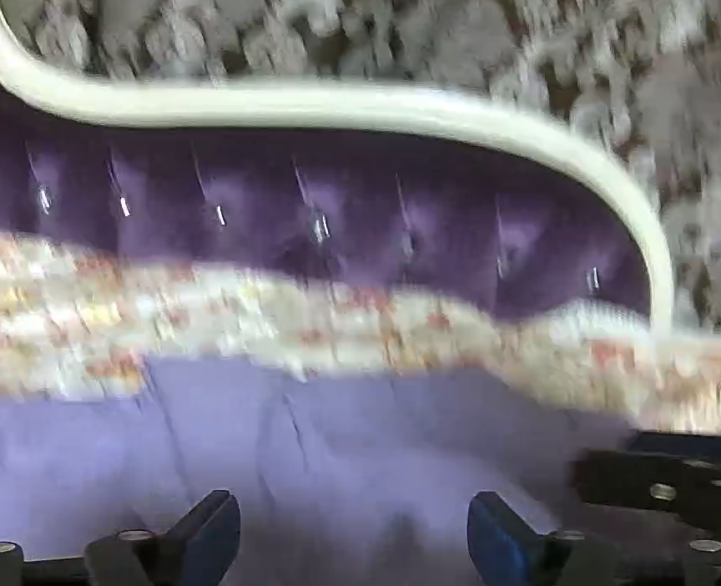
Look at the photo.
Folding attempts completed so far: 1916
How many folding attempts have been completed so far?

1916 folding attempts

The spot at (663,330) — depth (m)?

~0.620 metres

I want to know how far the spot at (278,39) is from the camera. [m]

~0.552 metres

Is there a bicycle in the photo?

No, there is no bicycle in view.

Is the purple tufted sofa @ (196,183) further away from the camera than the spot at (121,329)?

yes

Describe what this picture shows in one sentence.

A blurry wrist or gripper camera view shows a purple tufted backrest with a pale curved frame, a floral cloth and a lilac fabric in front of it, with dark gripper parts along the bottom.

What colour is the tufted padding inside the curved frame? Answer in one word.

Purple

